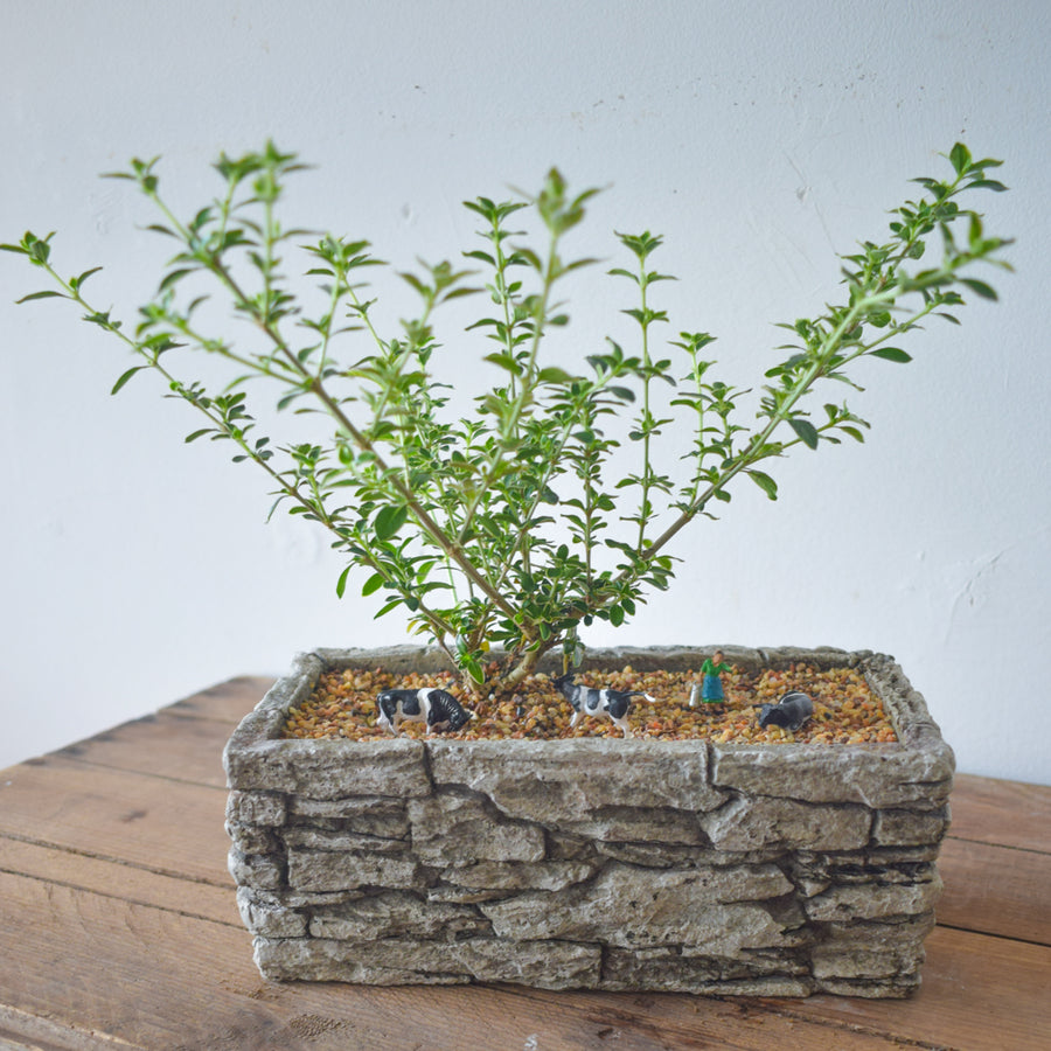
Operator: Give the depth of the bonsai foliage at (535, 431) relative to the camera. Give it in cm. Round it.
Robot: 42 centimeters
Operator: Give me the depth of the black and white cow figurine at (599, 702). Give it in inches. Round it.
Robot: 17 inches
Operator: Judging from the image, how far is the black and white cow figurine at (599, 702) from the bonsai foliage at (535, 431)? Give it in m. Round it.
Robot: 0.08 meters
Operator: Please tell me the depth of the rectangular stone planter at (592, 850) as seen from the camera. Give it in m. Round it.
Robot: 0.41 meters
